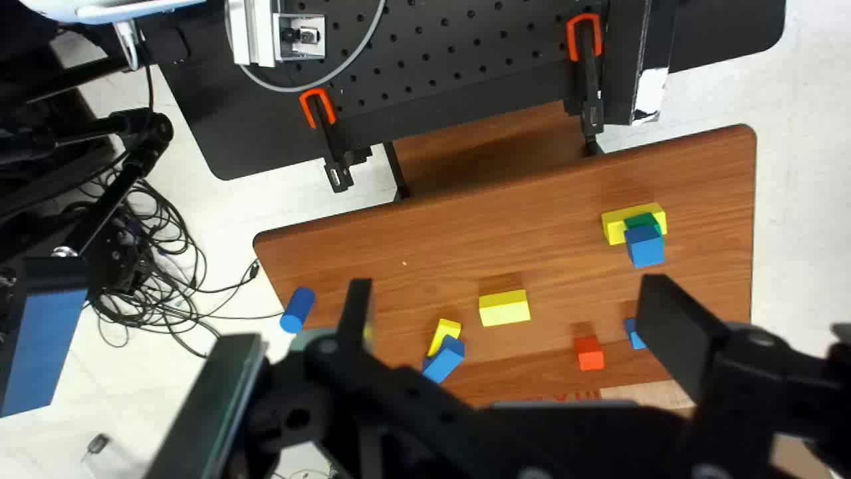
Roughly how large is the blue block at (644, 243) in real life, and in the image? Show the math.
Real size ~ 4.3 cm
Edge pixels: (641, 225), (649, 266)
Size in the image = sqrt((649 - 641)**2 + (266 - 225)**2) = 42 px
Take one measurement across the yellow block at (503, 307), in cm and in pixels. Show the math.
Real size ~ 6.0 cm
Edge pixels: (480, 312), (527, 304)
Size in the image = sqrt((527 - 480)**2 + (312 - 304)**2) = 48 px
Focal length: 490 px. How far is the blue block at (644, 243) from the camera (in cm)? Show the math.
Depth = focal length * real size / size in the image = 490 * 4.3 / 42 = 50.2 cm
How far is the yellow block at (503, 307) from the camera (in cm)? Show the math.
Depth = focal length * real size / size in the image = 490 * 6.0 / 48 = 61.2 cm
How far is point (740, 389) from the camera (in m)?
0.093
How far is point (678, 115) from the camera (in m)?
1.245
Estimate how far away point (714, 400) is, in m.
0.090
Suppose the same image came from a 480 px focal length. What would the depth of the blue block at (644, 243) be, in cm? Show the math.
Depth = focal length * real size / size in the image = 480 * 4.3 / 42 = 49.1 cm
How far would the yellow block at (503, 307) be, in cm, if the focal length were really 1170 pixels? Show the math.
Depth = focal length * real size / size in the image = 1170 * 6.0 / 48 = 146.2 cm
